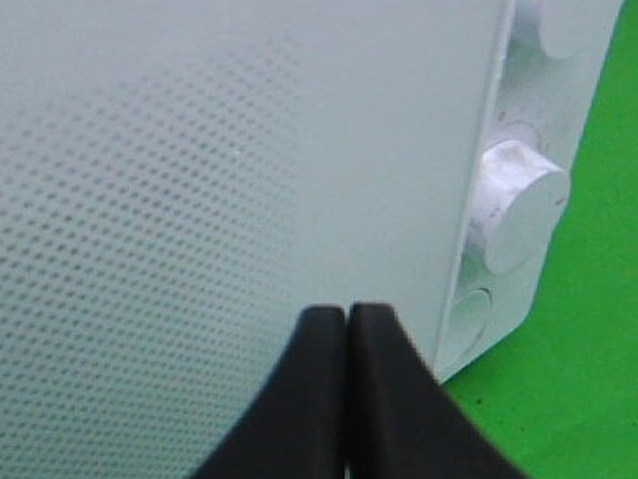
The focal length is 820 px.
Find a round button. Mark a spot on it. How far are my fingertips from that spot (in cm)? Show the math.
Where the fingertips would meet: pixel (346, 368), depth ≈ 12.1 cm
Round button: pixel (521, 196), depth ≈ 23.2 cm
Ahead = object depth - fingertip depth = 23.2 - 12.1 = 11.1 cm
Right of the fingertips ≈ 5.0 cm
Down from the fingertips ≈ -1.9 cm
Straight-line distance = sqrt(ahead^2 + right^2 + down^2) = sqrt(11.1^2 + 5.0^2 + (-1.9)^2) = 12.3 cm
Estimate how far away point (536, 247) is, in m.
0.260
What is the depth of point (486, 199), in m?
0.233
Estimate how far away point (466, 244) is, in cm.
24.2
